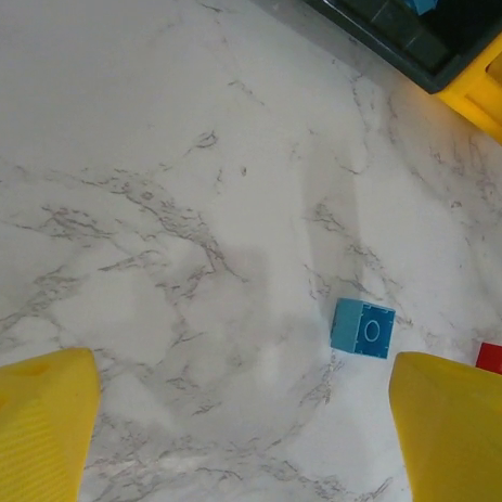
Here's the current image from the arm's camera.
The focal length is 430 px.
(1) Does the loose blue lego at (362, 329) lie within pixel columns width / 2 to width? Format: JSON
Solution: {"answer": "yes"}
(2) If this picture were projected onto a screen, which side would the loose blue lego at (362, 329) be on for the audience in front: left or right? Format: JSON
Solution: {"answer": "right"}
